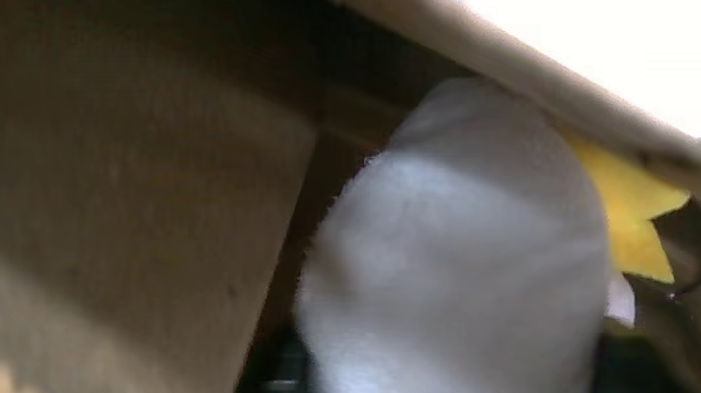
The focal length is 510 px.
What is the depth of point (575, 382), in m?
0.075
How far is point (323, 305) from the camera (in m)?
0.072
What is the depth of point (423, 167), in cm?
7.4
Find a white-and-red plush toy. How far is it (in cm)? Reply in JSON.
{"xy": [455, 335], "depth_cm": 6.9}
